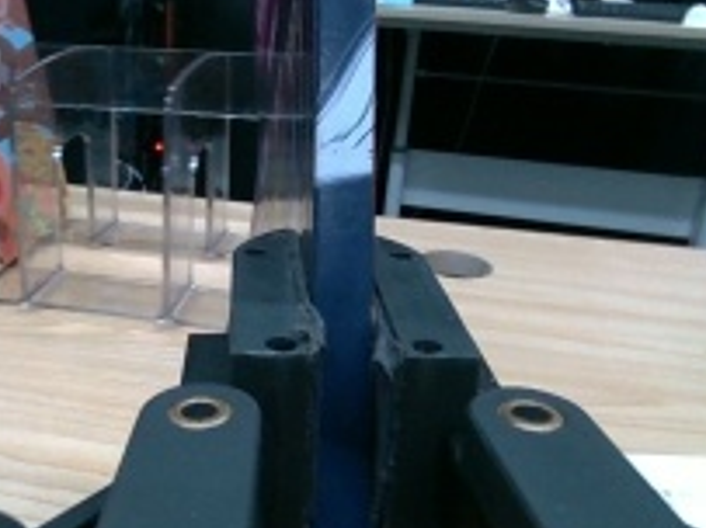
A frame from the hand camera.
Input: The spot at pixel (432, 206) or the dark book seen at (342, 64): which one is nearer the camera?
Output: the dark book seen at (342, 64)
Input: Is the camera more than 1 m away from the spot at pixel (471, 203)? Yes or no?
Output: yes
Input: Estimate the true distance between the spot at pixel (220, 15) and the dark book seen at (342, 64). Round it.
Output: 2.1 m
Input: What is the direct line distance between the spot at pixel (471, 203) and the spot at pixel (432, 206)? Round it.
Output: 0.1 m
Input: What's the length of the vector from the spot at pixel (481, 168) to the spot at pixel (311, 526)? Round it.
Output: 1.9 m
